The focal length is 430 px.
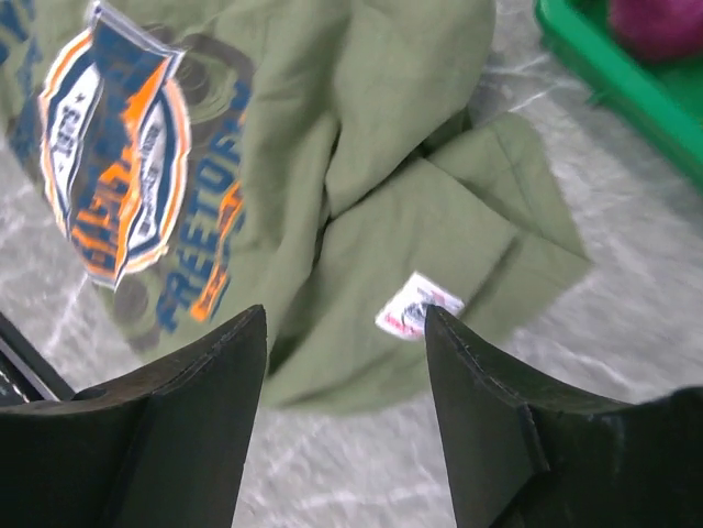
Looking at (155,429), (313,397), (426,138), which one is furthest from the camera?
(313,397)

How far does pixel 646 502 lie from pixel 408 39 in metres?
0.218

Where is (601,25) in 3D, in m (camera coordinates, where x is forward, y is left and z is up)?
(0.245, -0.138, 0.135)

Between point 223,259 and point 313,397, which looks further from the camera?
point 313,397

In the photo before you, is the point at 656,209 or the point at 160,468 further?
the point at 656,209

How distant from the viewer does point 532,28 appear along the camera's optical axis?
0.861ft

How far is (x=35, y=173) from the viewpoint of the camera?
1.012 feet

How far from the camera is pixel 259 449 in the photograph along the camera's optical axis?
0.329m

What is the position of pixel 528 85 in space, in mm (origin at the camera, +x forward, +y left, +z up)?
(267, -105, 110)

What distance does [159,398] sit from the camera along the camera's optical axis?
0.073 metres

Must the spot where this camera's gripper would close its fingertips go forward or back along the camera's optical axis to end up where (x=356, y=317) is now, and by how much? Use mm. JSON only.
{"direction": "forward", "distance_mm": 109}

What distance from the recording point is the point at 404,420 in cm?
30.9

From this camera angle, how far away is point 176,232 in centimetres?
29.3

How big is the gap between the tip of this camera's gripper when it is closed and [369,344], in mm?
120

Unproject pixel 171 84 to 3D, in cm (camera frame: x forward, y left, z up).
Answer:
(28.1, 12.4, 11.6)

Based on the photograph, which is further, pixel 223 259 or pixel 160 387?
pixel 223 259

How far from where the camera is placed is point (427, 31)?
20.7cm

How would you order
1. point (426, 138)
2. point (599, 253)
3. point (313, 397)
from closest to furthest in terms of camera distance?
point (426, 138)
point (599, 253)
point (313, 397)

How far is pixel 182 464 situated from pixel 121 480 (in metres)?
0.020

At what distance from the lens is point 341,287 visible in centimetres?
26.2

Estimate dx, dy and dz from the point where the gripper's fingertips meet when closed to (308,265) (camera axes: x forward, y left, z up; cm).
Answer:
(10.9, 2.6, 1.6)

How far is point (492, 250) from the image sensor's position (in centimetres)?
24.6

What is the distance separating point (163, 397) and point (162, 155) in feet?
0.831

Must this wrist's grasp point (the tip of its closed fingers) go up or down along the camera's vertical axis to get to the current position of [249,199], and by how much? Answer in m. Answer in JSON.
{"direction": "up", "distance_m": 0.055}

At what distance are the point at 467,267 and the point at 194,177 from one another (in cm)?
18.3

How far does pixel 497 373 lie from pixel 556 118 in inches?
9.19
